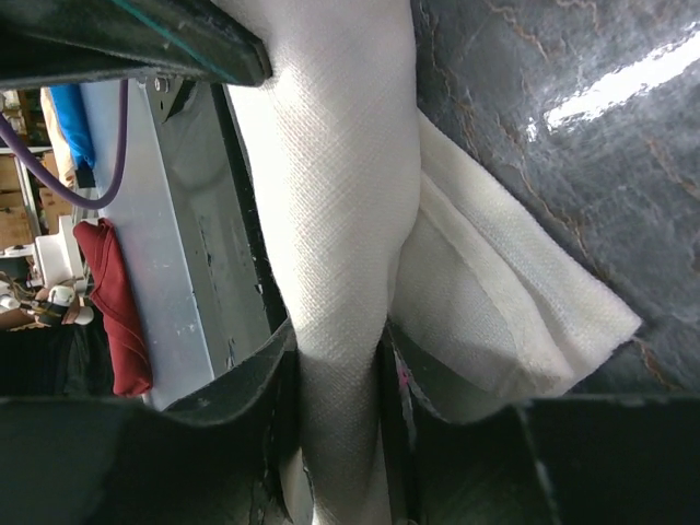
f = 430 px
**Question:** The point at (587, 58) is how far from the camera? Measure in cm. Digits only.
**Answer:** 8.6

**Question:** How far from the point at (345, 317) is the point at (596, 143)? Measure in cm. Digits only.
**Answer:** 6.7

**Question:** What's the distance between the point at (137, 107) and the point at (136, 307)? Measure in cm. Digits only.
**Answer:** 28.0

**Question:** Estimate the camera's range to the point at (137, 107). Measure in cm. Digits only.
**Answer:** 37.4

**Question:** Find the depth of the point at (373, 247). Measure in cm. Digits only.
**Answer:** 10.7

